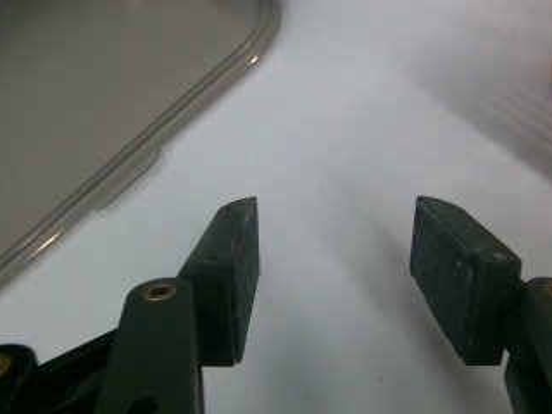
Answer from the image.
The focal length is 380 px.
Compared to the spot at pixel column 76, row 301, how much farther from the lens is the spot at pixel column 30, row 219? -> Roughly 2.7 centimetres.
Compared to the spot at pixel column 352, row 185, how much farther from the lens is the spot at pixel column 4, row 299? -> Roughly 4.4 centimetres.
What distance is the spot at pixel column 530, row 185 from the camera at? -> Roughly 12.0 centimetres.
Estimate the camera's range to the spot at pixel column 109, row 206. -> Roughly 18.7 centimetres.
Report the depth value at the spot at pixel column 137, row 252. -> Roughly 17.0 centimetres.
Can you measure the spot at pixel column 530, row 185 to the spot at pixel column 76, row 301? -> Roughly 18.8 centimetres.
